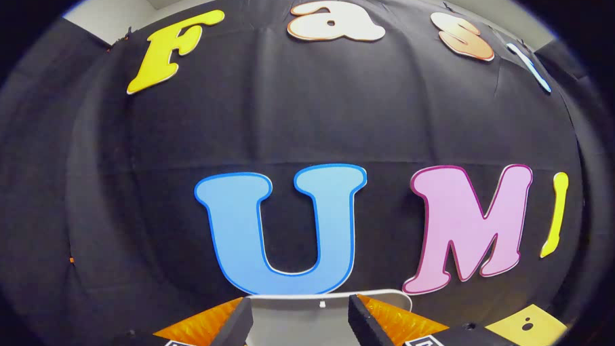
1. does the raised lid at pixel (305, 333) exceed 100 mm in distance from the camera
yes
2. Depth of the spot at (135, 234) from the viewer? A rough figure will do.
about 412 mm
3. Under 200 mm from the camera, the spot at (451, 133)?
no
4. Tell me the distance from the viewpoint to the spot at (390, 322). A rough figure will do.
about 83 mm
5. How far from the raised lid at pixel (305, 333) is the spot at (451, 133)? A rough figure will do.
about 467 mm
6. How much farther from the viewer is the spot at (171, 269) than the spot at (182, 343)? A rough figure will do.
about 362 mm
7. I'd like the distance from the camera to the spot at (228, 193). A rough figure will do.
about 397 mm
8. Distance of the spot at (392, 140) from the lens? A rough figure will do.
about 390 mm
